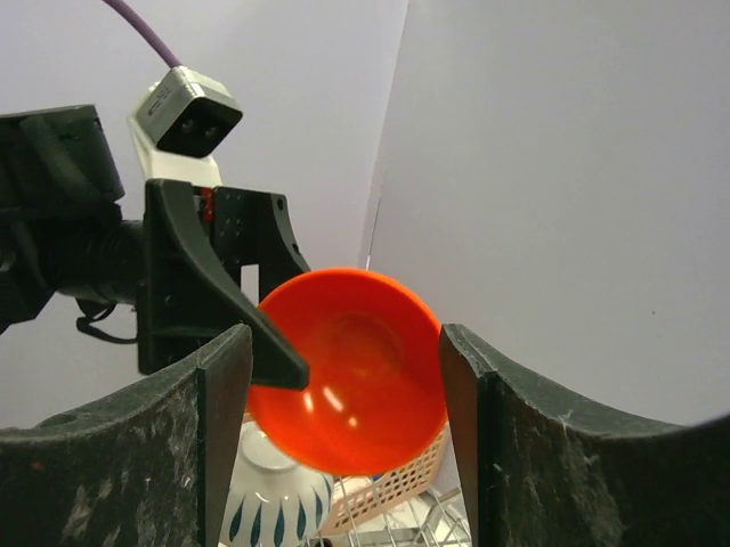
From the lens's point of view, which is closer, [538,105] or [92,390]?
[538,105]

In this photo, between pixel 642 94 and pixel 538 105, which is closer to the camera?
pixel 642 94

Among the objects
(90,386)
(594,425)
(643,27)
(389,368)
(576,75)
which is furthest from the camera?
(90,386)

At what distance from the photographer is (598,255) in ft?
2.02

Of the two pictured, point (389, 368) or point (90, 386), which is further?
point (90, 386)

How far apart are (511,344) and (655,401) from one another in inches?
8.57

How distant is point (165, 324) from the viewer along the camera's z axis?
224 millimetres

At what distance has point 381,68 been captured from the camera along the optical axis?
0.84 metres

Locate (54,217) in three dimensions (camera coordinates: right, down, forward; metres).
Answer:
(-0.186, -0.035, 0.263)

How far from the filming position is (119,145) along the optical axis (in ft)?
2.02

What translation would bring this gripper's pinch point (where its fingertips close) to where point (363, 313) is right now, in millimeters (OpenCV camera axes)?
(5, 2, 84)

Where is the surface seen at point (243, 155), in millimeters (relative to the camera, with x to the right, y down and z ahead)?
(-203, -198, 737)

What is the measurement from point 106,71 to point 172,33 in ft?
0.34

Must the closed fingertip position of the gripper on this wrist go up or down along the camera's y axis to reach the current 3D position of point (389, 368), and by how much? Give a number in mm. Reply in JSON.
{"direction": "down", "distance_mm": 31}

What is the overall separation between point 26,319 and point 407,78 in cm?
74.5

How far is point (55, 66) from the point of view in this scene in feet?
1.77

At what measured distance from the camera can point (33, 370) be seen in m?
0.65

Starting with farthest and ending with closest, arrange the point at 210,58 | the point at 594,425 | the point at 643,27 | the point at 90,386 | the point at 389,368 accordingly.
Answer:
the point at 90,386
the point at 210,58
the point at 643,27
the point at 389,368
the point at 594,425

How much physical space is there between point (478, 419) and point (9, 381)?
771mm

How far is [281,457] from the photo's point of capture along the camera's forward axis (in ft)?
1.14

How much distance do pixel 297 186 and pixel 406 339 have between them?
0.64m

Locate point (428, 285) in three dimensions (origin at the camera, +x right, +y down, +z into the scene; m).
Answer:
(0.118, 0.019, 0.871)

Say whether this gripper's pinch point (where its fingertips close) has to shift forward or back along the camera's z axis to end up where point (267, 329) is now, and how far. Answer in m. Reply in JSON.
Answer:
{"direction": "forward", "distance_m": 0.067}

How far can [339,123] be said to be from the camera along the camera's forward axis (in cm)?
82.9

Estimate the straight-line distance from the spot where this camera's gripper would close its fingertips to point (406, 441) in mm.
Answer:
107

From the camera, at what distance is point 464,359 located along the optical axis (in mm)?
113

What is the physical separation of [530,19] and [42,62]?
646 mm
